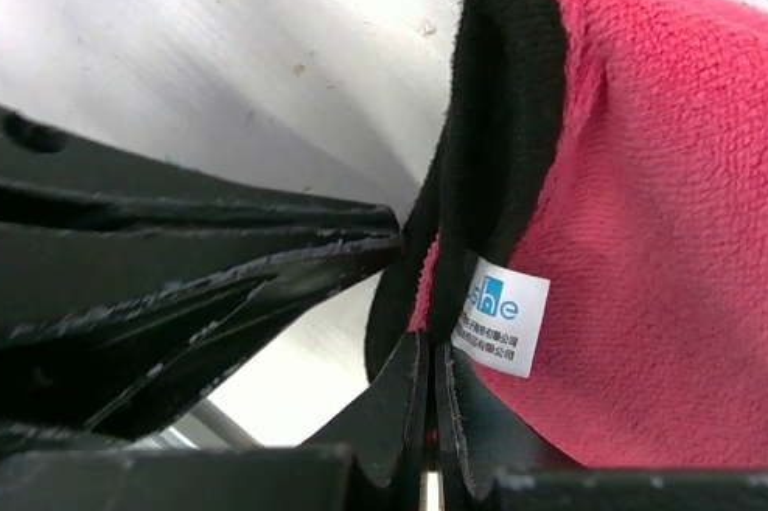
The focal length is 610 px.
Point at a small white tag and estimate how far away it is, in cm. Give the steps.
Position in the image: (499, 322)
Edges: (487, 365), (518, 272)
Size in pixels = √((518 − 487)² + (365 − 272)²) = 98 px
Physical size ≈ 2.0 cm
Depth = focal length × physical size / size in pixels = 610 × 2.0 / 98 = 12.4 cm
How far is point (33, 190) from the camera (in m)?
0.094
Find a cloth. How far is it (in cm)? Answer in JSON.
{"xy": [686, 156], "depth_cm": 9.5}
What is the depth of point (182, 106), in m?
0.166
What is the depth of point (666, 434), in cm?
12.8
